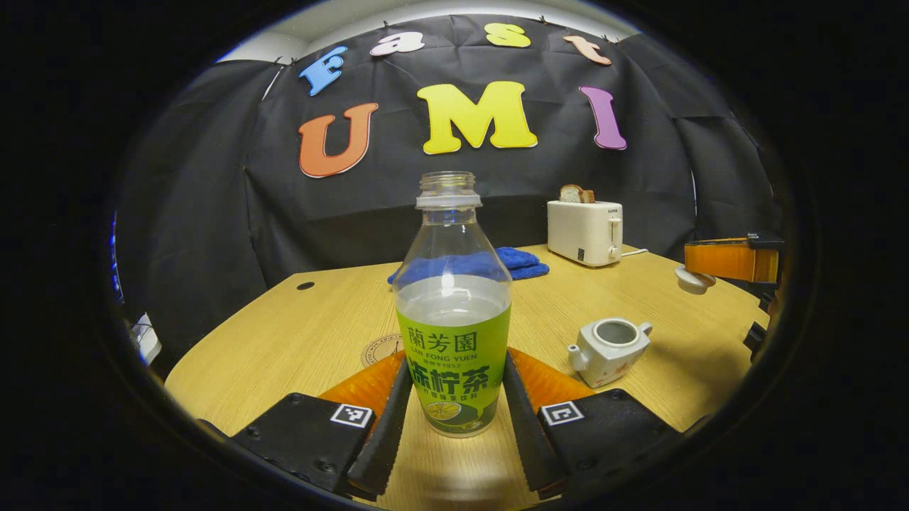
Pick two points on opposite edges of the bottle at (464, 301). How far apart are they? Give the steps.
Physical size ≈ 4.9 cm
Opposite edges: (398, 314), (509, 293)
Size in the image = √((509 - 398)² + (314 - 293)²) = 113 px
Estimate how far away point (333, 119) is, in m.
0.531
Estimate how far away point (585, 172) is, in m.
0.581
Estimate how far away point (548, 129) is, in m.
0.534
